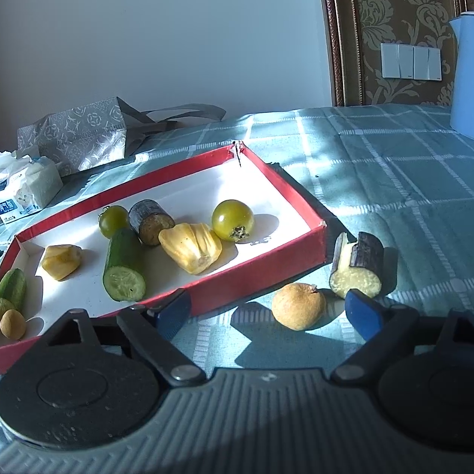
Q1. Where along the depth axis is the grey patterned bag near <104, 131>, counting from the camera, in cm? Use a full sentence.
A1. The grey patterned bag near <104, 131> is at a depth of 43.7 cm.

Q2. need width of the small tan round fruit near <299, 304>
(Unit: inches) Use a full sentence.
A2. The small tan round fruit near <299, 304> is approximately 1.2 in in width.

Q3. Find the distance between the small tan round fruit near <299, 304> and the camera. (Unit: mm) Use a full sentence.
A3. The camera is separated from the small tan round fruit near <299, 304> by 153 mm.

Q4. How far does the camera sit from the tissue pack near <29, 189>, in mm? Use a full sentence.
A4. The estimated depth of the tissue pack near <29, 189> from the camera is 339 mm.

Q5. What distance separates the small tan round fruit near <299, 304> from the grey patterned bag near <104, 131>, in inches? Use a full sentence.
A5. Measured in 3D, the distance from the small tan round fruit near <299, 304> to the grey patterned bag near <104, 131> is 18.9 in.

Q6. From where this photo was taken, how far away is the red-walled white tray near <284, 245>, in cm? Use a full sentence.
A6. The red-walled white tray near <284, 245> is at a depth of 17.6 cm.

